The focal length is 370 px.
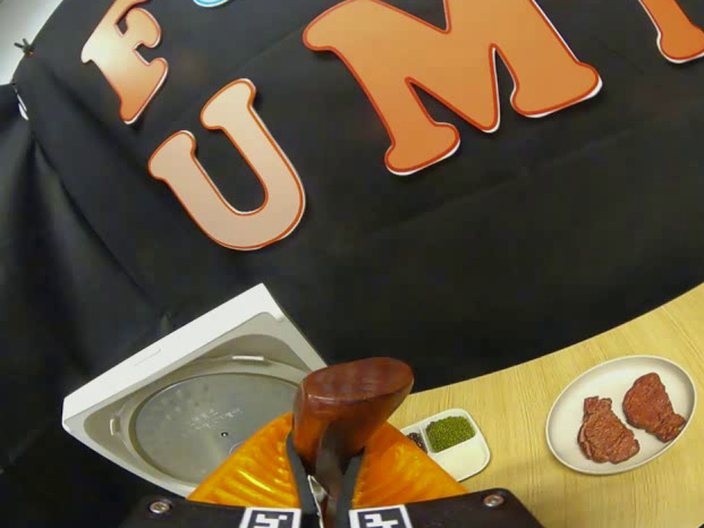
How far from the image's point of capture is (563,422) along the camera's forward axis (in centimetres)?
36.9

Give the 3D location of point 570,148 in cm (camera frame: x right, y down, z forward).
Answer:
(33.0, -18.6, 44.5)

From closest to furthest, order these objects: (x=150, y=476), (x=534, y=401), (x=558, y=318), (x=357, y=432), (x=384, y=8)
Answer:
(x=357, y=432) → (x=150, y=476) → (x=384, y=8) → (x=534, y=401) → (x=558, y=318)

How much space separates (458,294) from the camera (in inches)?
24.14

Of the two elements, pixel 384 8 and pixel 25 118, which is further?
pixel 25 118

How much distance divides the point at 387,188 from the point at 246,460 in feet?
1.670

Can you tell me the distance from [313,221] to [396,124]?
0.759ft

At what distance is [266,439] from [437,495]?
0.057 m

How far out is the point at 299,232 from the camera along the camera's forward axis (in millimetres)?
631

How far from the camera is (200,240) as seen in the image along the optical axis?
0.715 metres

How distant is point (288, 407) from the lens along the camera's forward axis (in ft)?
0.871

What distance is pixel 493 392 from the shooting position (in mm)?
530

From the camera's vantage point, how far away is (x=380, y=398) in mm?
83

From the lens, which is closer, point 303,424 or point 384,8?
point 303,424

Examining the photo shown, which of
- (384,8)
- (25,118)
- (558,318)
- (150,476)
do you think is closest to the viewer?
(150,476)

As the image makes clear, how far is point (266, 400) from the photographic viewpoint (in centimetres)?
25.5

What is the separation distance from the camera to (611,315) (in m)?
0.551

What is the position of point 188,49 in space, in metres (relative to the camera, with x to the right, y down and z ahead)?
(-0.285, -0.438, 0.498)

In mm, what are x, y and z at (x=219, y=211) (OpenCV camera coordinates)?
(-251, -113, 654)

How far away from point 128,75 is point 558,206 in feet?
2.769

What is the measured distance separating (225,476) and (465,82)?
0.541m

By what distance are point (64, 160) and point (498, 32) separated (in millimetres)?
991

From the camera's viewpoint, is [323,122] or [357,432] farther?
[323,122]
